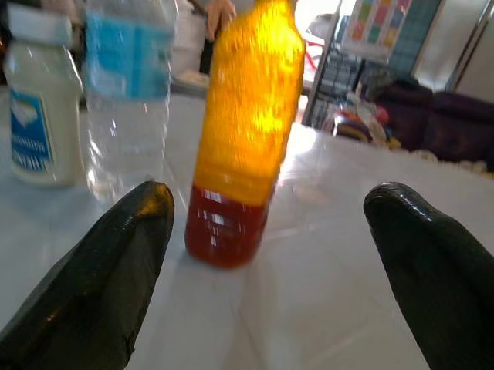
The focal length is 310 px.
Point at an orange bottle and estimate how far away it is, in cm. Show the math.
Pixel: (243, 130)
Opposite edges: (202, 125), (288, 138)
Size in pixels = √((288 - 202)² + (138 - 125)²) = 87 px
True size ≈ 5.5 cm
Depth = focal length · true size / size in pixels = 310 · 5.5 / 87 = 19.6 cm
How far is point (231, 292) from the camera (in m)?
0.214
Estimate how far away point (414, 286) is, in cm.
7.7
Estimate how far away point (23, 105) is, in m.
0.239
